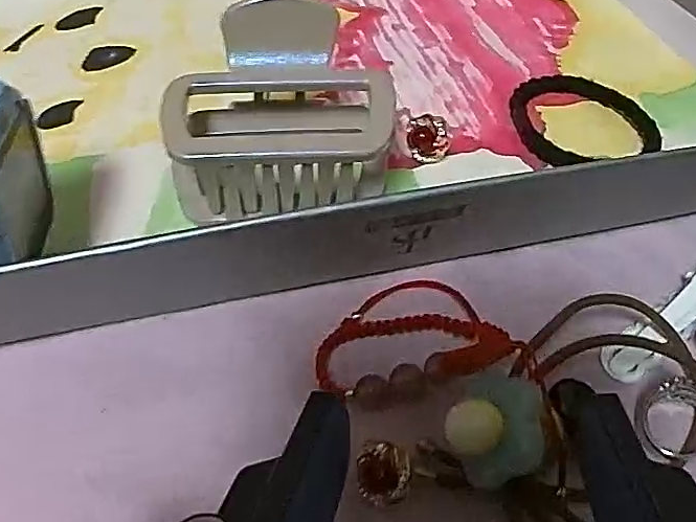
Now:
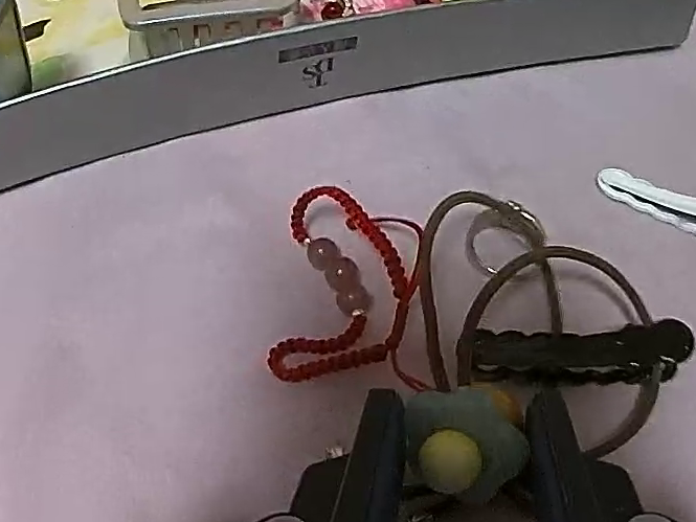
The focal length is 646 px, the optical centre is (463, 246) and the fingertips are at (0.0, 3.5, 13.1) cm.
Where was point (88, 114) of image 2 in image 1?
[116, 279]
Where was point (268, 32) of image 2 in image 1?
[353, 193]
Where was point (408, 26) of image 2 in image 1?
[520, 193]
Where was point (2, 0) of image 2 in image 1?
[12, 115]
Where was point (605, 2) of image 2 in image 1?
out of view
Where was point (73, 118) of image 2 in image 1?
[98, 282]
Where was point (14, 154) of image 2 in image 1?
[26, 310]
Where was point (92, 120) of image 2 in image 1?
[122, 284]
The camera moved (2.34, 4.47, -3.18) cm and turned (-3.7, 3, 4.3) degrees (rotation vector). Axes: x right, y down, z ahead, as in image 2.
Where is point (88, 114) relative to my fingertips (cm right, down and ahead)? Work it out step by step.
Same point in image 1: (116, 279)
Lens distortion: too large to triangulate
Depth ~ 17.1 cm
Right of the camera ~ -11.5 cm
Down from the camera ~ -4.1 cm
Offset = (right, down, depth) - fingertips = (-11.5, -4.1, 17.1) - (0.0, 3.5, 13.1) = (-11.5, -7.6, 4.0) cm
Between the fingers? no
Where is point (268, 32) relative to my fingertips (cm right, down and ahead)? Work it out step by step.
Same point in image 1: (353, 193)
Lens distortion: too large to triangulate
Depth ~ 18.1 cm
Right of the camera ~ -5.9 cm
Down from the camera ~ -6.4 cm
Offset = (right, down, depth) - fingertips = (-5.9, -6.4, 18.1) - (0.0, 3.5, 13.1) = (-5.9, -9.9, 5.0) cm
Between the fingers? no
